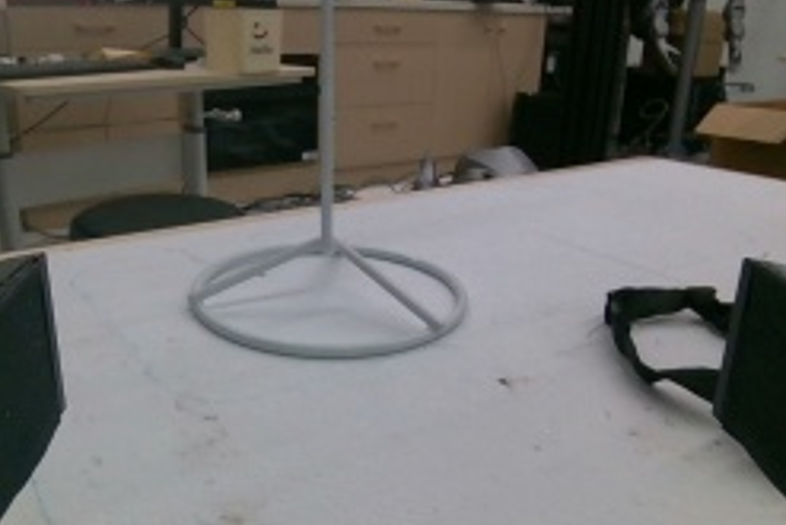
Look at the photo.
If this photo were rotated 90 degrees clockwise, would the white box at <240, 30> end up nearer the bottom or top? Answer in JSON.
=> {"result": "top"}
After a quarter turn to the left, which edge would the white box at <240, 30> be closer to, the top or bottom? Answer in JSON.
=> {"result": "bottom"}
